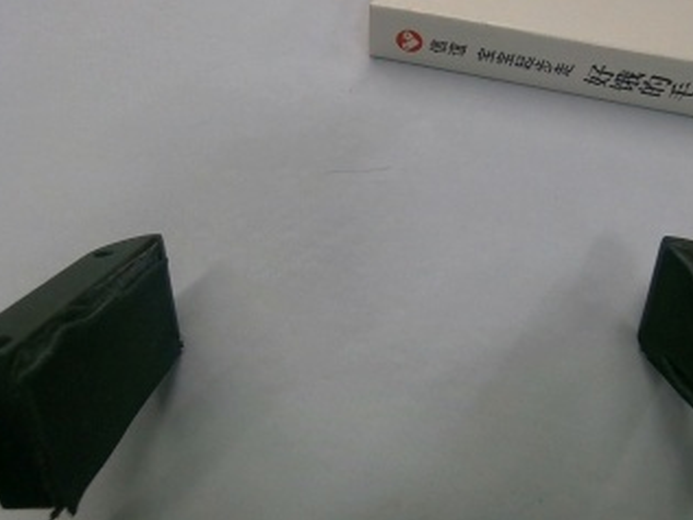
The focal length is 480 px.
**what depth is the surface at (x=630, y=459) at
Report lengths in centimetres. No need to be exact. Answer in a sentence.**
The photo places the surface at (x=630, y=459) at a depth of 9 cm.

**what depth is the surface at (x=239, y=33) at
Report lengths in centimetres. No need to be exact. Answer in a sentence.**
The photo places the surface at (x=239, y=33) at a depth of 13 cm.

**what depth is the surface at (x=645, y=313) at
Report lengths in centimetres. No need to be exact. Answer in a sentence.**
The photo places the surface at (x=645, y=313) at a depth of 9 cm.

